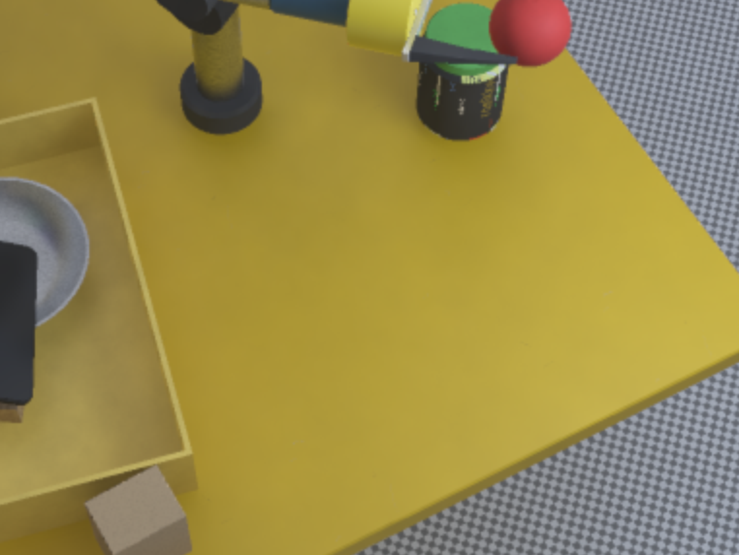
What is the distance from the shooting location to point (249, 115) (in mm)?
1611

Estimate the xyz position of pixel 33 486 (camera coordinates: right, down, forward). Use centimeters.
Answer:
(-29.1, 18.1, 143.1)

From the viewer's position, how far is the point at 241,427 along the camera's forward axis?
1.467 metres

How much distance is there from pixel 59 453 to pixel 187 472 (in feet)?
0.418

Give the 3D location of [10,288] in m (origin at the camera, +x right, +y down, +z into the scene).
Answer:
(-0.320, 0.010, 1.468)

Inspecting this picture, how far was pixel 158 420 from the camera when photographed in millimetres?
1466

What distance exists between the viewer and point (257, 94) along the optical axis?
1.608m

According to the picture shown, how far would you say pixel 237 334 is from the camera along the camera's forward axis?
1513 millimetres

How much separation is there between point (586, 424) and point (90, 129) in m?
0.543

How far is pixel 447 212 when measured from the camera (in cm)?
158.4

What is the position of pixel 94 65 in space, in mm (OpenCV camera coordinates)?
(-279, -215, 1663)

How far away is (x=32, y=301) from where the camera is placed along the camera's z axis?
147.2 cm

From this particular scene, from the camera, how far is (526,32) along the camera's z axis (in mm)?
1282

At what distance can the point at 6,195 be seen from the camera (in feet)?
5.083
